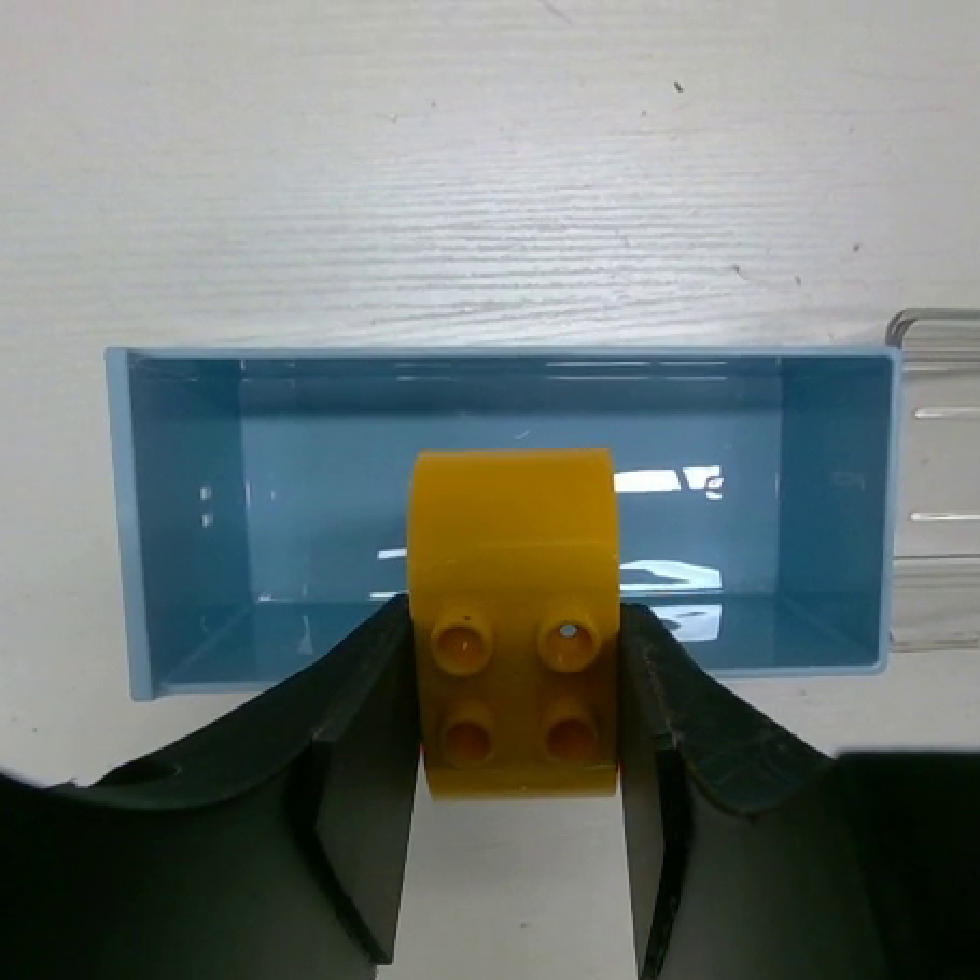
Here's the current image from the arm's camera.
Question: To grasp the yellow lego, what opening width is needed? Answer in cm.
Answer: 3.1 cm

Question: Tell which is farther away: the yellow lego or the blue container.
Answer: the blue container

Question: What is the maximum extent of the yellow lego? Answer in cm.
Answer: 5.4 cm

